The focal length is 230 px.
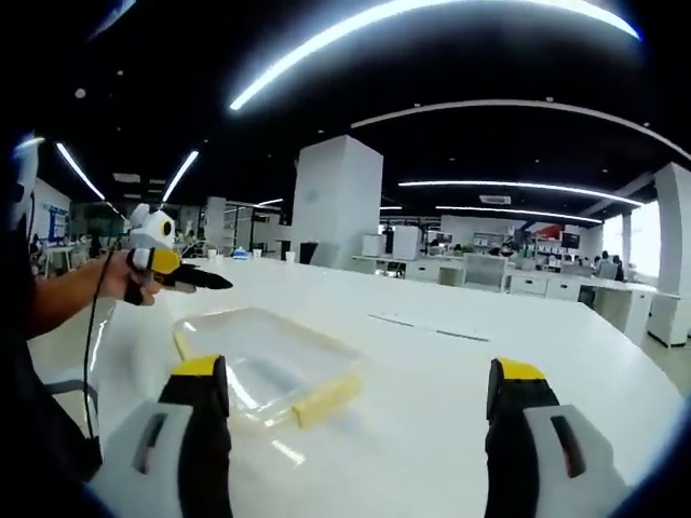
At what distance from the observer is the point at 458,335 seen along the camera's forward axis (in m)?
0.433

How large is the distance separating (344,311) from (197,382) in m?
0.522

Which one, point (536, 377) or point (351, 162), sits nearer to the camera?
point (536, 377)

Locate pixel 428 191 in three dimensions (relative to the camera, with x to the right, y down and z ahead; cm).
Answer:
(171.6, -178.5, 524.8)

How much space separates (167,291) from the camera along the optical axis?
535 mm

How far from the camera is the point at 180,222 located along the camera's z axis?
15.471 feet

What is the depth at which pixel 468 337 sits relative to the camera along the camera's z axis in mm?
423

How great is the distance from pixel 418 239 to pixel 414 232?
0.096 metres

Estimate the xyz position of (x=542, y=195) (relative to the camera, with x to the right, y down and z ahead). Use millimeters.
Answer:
(4572, -1693, 4107)

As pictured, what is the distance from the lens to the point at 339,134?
10.710 feet

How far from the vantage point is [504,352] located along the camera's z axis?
336 mm

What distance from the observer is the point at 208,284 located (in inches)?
11.66

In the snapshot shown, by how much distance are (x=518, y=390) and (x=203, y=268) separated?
136.5cm

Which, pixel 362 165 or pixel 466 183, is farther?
pixel 466 183

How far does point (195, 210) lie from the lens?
4.942 metres

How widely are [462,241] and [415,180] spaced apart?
1962mm
